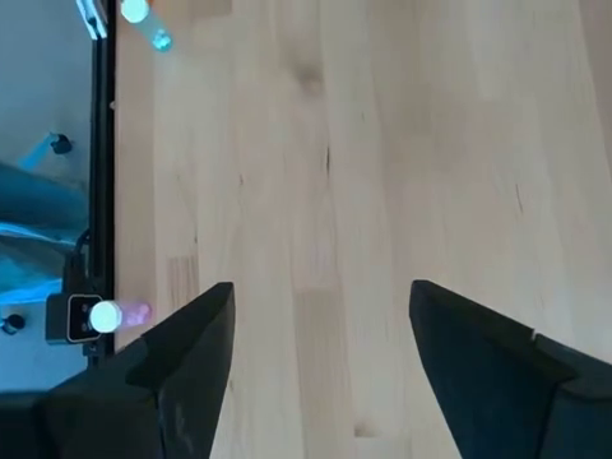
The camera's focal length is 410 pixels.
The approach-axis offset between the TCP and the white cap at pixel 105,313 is 21.5 cm.
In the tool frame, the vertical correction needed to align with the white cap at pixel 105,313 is 14.2 cm down.
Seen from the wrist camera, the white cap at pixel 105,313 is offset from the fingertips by 17.2 cm left.
